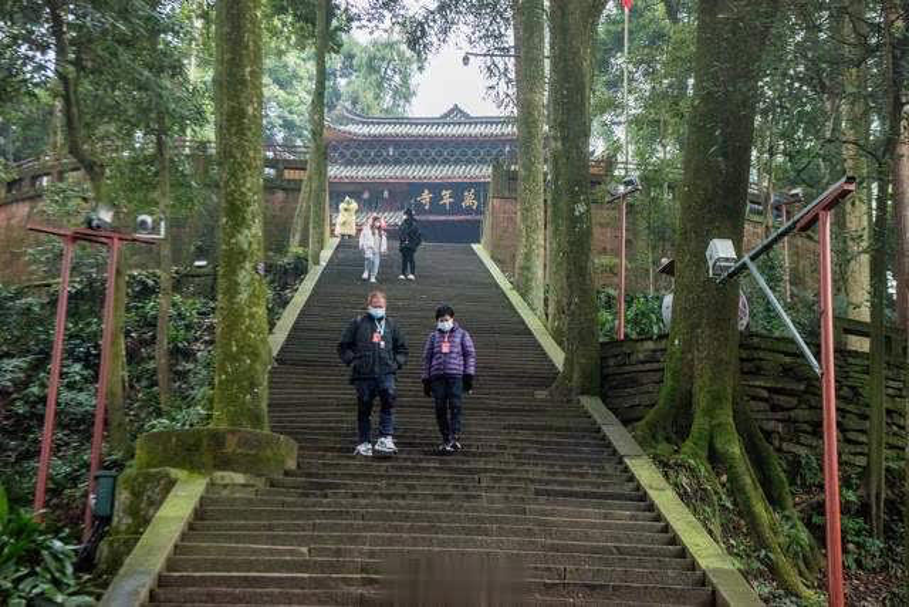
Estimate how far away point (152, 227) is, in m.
9.11
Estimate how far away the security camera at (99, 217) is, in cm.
850.0
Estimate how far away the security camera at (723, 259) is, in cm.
781.2
